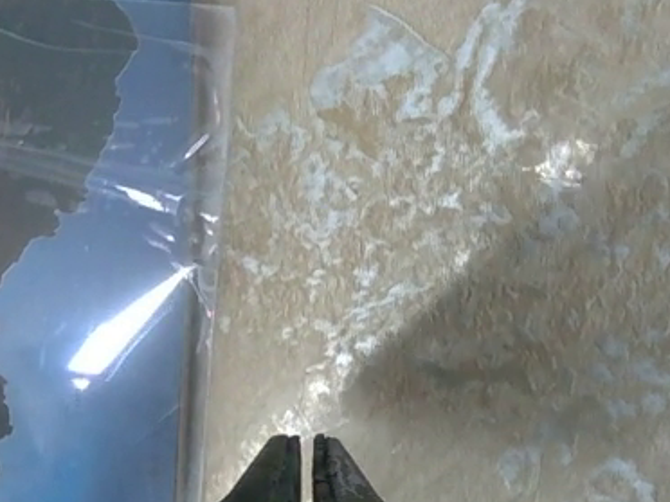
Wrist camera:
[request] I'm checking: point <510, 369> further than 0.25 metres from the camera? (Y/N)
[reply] N
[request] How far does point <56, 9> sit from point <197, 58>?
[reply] 0.04 metres
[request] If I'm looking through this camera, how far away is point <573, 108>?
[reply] 0.14 metres
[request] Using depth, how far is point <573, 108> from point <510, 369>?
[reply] 0.05 metres
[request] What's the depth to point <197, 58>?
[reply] 0.16 metres
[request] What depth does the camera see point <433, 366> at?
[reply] 0.15 metres
